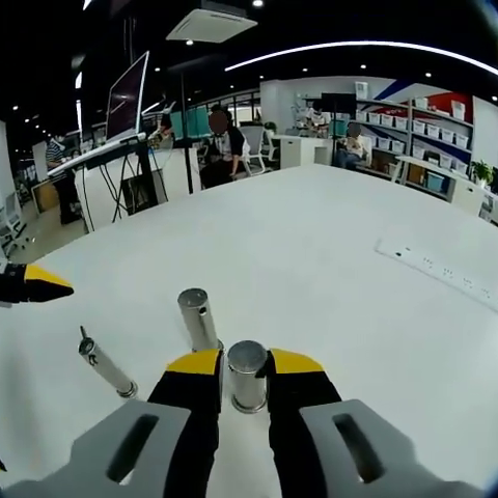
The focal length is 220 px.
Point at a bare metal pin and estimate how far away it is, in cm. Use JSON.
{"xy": [197, 314], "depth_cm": 13.6}
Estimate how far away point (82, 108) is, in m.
3.232
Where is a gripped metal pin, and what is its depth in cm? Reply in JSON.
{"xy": [247, 374], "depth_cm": 9.3}
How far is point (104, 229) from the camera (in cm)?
40.8
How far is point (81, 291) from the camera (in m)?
0.242
